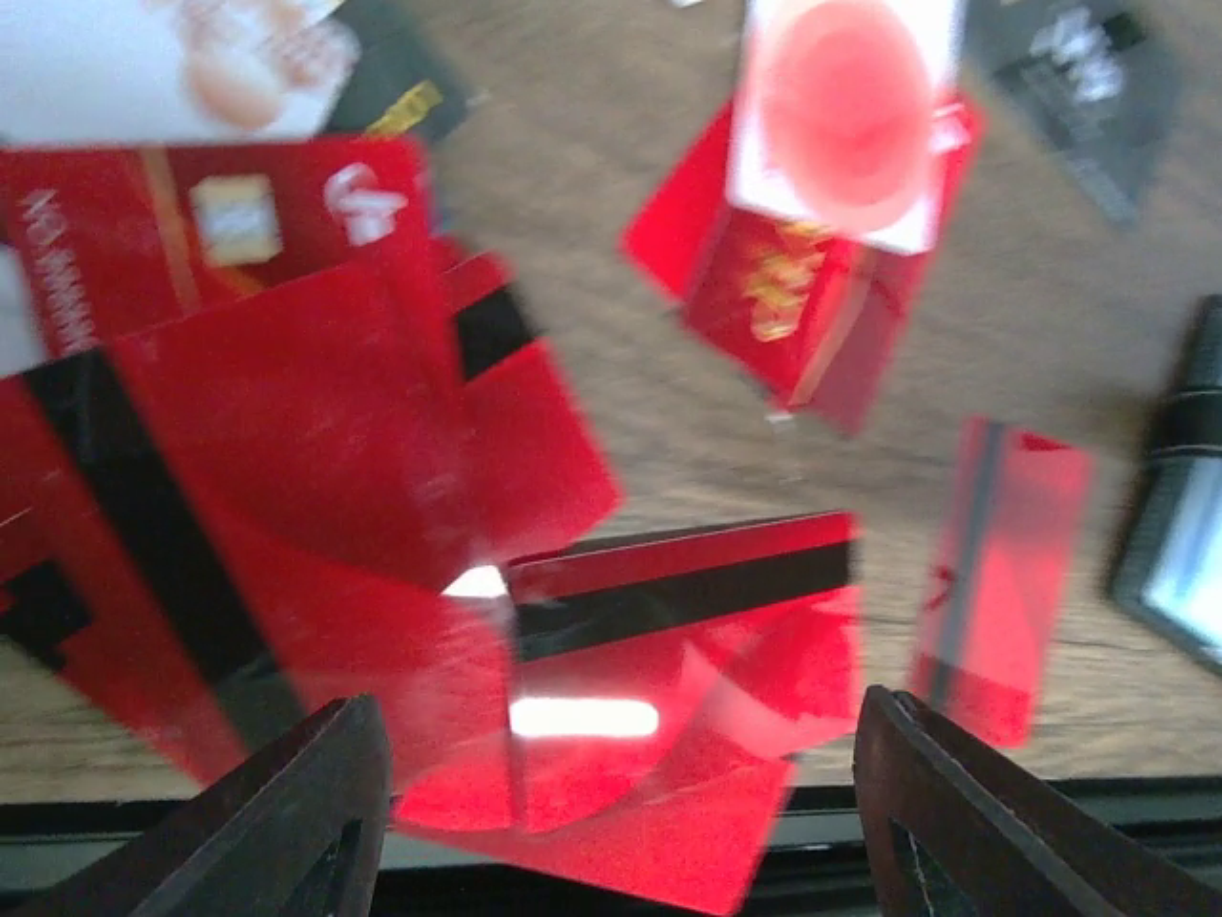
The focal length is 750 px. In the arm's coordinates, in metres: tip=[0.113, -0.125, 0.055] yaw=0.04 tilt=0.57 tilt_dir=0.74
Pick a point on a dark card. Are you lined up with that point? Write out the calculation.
Dark card: pixel (1083, 65)
Going straight down, the gripper lands at: (508, 637)
Gap right in the picture: about 0.159 m
Gap up in the picture: about 0.131 m
Picture right, in the arm's axes = (cos(yaw), sin(yaw)) = (cos(0.04), sin(0.04)) = (0.999, 0.040)
Picture up, in the arm's axes = (-sin(yaw), cos(yaw)) = (-0.040, 0.999)
Move = gap right * picture right + gap up * picture up = 0.159 * (0.999, 0.040) + 0.131 * (-0.040, 0.999) = (0.154, 0.137) m
Goal = tip + move = (0.113, -0.125) + (0.154, 0.137) = (0.267, 0.012) m
Length of the move = sqrt(0.154^2 + 0.137^2) = 0.206 m
Lined up (within 0.02 m)? 0.206 >= 0.02, so no
